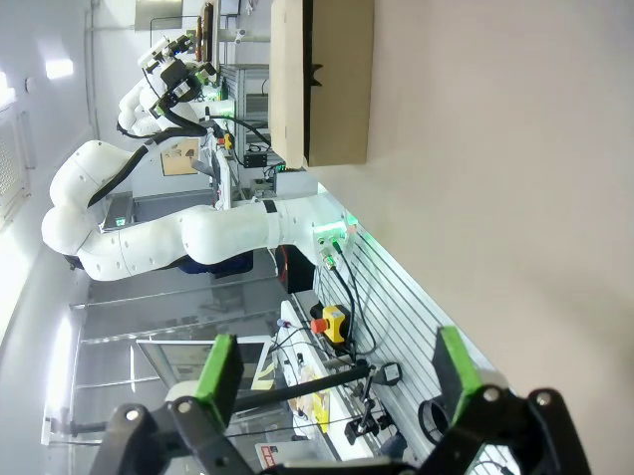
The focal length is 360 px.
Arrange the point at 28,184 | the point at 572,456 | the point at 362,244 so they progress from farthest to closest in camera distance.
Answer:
the point at 28,184, the point at 362,244, the point at 572,456

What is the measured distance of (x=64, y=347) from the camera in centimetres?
260.4

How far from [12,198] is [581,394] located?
347.4 cm

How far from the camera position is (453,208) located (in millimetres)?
348

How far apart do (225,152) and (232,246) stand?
184.3cm

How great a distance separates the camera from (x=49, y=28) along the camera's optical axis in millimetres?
2673

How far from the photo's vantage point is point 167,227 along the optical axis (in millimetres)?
742

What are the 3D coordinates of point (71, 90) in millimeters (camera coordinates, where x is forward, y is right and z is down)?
(3483, -3054, -1851)

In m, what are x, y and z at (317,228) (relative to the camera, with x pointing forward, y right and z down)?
(0.850, 0.001, -0.021)

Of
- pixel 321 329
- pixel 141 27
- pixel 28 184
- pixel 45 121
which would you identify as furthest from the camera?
pixel 141 27

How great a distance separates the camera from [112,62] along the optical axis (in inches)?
162.74

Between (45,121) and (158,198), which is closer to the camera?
(45,121)

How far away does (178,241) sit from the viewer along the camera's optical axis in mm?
745

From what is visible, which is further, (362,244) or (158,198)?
(158,198)

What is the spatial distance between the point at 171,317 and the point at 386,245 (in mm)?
3648

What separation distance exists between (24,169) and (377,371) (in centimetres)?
339.2

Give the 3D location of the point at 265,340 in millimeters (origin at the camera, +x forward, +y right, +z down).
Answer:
(930, -138, 274)

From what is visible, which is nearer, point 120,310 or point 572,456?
point 572,456

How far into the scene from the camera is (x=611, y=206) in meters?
0.188

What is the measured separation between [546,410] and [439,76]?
33.5cm

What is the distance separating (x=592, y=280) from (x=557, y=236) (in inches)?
1.78

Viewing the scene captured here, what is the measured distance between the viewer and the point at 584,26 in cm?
17.2

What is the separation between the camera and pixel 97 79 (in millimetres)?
4157
